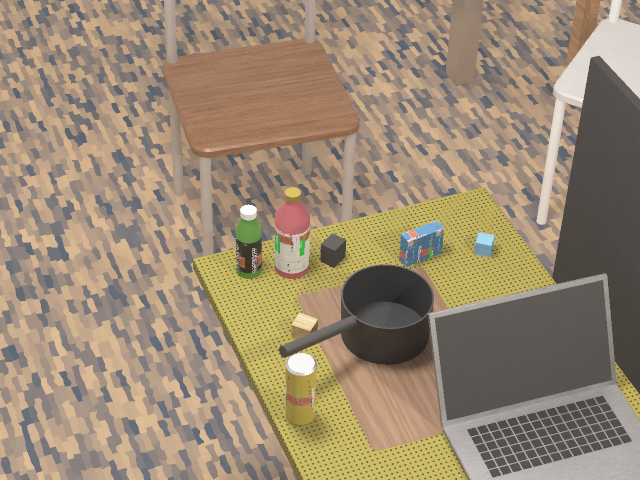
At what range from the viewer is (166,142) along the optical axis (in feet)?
14.553

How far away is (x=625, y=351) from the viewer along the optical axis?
10.325ft

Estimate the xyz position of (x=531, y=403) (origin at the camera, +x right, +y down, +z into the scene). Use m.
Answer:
(0.374, 0.289, 2.628)

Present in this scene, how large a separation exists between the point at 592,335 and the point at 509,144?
1.891 m

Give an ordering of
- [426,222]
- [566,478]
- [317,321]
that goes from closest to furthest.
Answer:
[566,478] → [317,321] → [426,222]

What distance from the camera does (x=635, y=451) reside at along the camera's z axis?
2.554m

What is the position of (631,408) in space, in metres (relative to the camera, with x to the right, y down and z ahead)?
(0.551, 0.298, 2.628)

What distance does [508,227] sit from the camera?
300.4 cm

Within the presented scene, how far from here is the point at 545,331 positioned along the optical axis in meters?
2.606

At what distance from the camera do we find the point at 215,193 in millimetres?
4264

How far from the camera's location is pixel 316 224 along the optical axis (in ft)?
13.692

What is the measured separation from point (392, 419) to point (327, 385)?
0.138m

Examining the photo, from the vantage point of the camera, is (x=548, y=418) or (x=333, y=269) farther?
(x=333, y=269)

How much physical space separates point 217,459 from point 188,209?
920 millimetres

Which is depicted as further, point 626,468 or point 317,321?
point 317,321

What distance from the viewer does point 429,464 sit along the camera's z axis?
8.325 feet

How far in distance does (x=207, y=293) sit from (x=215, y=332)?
3.268 ft
